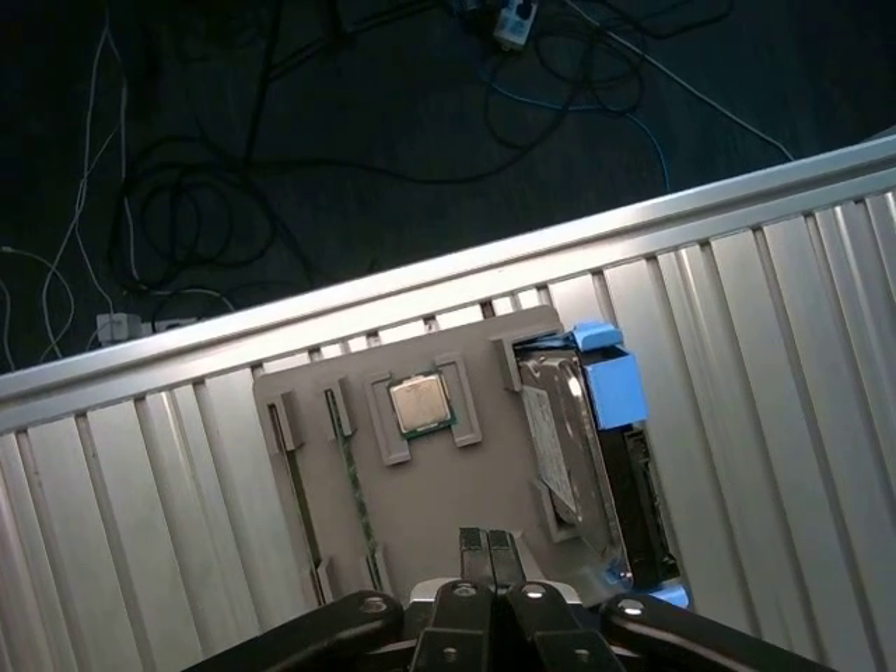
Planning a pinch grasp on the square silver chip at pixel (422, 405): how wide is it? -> Approximately 3.5 cm.
